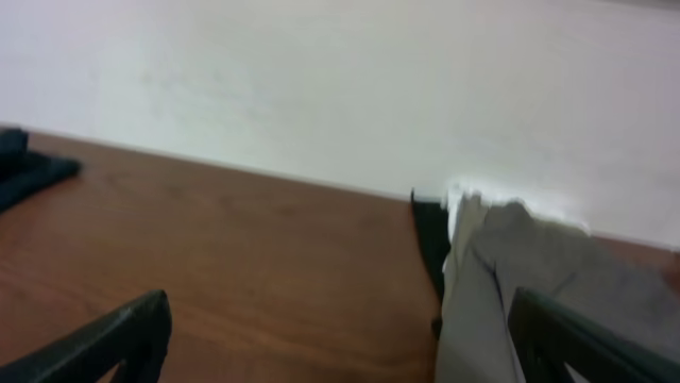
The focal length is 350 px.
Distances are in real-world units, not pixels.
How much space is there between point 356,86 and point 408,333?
1.213 feet

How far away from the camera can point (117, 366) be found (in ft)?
0.264

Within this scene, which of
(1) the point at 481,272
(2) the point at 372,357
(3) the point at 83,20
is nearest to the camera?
(2) the point at 372,357

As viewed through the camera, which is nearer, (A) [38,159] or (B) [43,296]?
(B) [43,296]

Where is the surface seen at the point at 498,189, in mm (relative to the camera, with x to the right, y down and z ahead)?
(285, 0, 605)

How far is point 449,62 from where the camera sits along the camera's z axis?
516 millimetres

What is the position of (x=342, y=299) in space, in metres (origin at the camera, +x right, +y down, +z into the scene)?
(0.007, 0.136, 0.430)

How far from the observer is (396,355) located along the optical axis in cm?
37.4

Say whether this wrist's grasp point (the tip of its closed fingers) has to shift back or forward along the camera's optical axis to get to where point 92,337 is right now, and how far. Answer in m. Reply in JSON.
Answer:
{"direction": "back", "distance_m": 0.027}

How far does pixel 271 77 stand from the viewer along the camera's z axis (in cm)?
56.7

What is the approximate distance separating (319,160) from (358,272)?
0.239 metres

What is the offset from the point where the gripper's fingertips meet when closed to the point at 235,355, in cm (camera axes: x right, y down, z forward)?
(-10.4, 13.4, 25.6)

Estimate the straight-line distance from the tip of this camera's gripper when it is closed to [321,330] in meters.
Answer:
0.320

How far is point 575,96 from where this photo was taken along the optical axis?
51.4 centimetres

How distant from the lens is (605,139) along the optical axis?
0.538 metres

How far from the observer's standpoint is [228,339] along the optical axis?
0.364 meters

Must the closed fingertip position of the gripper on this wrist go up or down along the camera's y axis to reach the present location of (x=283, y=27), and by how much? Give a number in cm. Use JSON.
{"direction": "up", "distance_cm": 28.4}

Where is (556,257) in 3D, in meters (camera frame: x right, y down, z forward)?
(0.315, 0.098, 0.492)

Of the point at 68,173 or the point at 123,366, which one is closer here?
the point at 123,366

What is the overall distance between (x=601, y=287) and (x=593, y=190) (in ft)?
0.636

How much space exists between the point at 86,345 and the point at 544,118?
2.024 ft

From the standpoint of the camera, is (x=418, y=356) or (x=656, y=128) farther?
(x=656, y=128)

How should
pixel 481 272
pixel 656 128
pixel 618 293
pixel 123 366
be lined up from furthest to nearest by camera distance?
1. pixel 656 128
2. pixel 618 293
3. pixel 481 272
4. pixel 123 366

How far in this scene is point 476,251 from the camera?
463 millimetres

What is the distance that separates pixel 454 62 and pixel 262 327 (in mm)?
450

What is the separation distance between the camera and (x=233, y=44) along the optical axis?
550 millimetres
